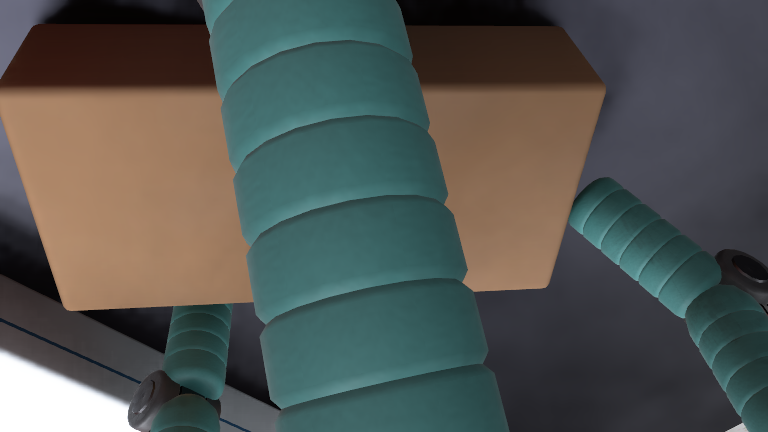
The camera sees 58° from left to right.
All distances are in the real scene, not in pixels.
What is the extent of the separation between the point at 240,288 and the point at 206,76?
5.4 centimetres

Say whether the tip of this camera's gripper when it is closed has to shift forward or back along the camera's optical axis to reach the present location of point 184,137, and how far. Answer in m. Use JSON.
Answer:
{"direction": "back", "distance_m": 0.036}

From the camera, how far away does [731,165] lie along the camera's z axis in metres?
0.20

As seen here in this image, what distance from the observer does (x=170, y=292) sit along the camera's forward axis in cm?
16.5

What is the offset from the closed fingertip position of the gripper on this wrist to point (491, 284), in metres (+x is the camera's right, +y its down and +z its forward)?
(0.027, 0.037, 0.002)

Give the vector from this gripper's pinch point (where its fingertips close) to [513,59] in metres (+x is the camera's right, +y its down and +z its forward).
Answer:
(0.028, -0.013, -0.025)

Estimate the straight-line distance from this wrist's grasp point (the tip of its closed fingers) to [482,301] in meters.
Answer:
0.08

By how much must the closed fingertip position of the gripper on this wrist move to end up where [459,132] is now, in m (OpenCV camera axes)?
(0.016, 0.003, -0.029)

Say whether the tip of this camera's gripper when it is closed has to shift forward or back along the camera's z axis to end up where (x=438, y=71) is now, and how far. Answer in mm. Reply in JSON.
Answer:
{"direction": "back", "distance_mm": 31}

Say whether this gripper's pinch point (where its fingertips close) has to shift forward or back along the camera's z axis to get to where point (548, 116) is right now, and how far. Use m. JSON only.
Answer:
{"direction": "back", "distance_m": 0.029}

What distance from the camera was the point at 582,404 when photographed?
27.1cm

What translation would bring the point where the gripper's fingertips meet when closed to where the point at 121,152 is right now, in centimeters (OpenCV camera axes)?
(-5.2, 0.8, -3.6)

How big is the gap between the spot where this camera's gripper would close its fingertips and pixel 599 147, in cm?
6.1

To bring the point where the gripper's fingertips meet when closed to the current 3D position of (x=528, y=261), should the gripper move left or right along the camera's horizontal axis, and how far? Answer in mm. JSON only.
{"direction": "right", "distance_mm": 36}

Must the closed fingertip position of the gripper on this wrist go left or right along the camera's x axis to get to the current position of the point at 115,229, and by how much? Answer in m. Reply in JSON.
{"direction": "left", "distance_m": 0.058}

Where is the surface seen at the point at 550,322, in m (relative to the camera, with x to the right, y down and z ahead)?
(0.056, 0.036, 0.237)

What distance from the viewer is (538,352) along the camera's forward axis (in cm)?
24.6

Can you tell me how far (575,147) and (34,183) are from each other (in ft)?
0.37

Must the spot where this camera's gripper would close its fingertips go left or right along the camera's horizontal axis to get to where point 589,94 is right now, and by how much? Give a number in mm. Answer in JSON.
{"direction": "right", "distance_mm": 43}
